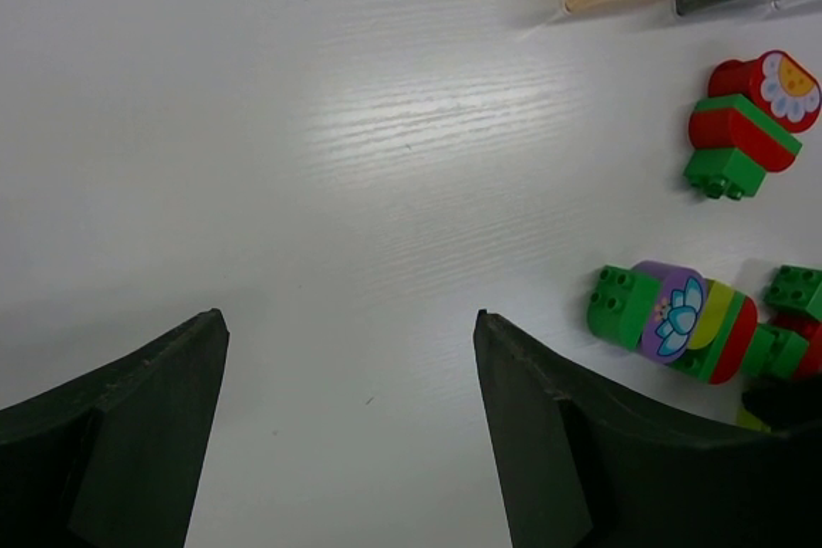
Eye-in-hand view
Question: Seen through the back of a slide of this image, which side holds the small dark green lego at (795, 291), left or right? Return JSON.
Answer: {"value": "left"}

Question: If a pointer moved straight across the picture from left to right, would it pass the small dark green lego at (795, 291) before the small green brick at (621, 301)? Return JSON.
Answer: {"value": "no"}

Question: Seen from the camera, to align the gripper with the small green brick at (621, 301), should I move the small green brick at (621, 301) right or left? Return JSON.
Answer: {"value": "left"}

